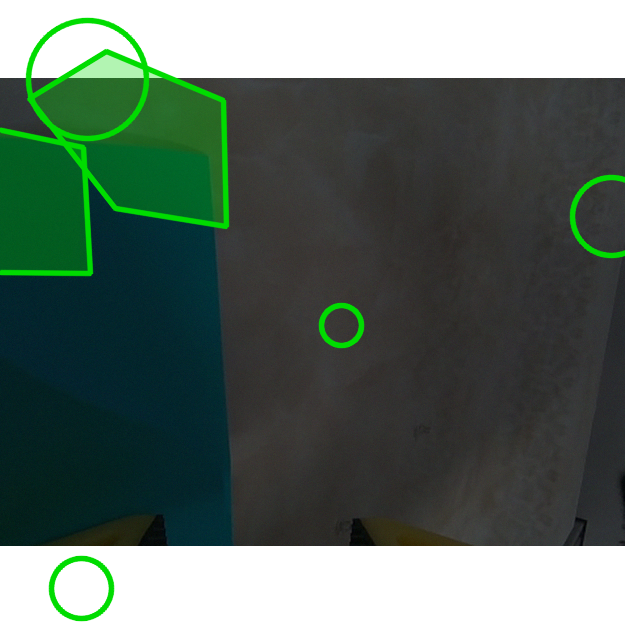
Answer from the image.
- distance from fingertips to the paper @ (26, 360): 0.051 metres.
